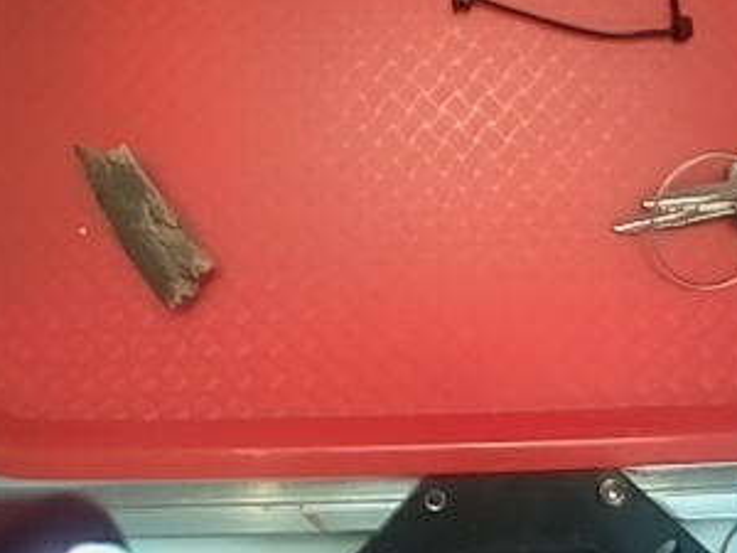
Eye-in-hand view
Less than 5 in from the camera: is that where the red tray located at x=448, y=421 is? No.
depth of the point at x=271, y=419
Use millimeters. ~290 mm.
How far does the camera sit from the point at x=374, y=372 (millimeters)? ~287 mm.
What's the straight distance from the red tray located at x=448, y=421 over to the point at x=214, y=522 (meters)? ~0.09 m.
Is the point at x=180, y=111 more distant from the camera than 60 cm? No.
